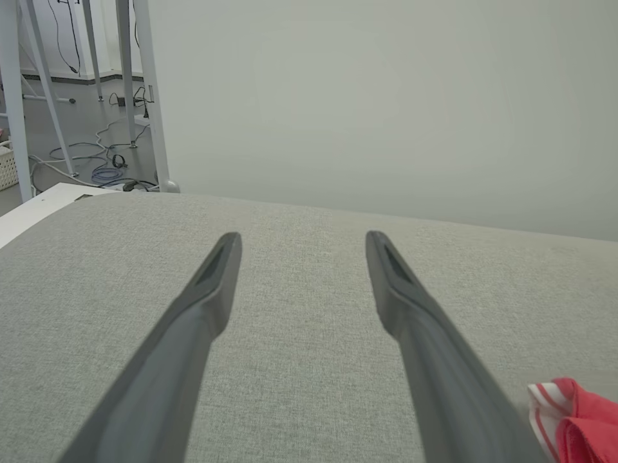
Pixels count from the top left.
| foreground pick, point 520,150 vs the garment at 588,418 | the garment at 588,418 |
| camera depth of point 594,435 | 18 centimetres |
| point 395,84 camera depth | 56 centimetres |
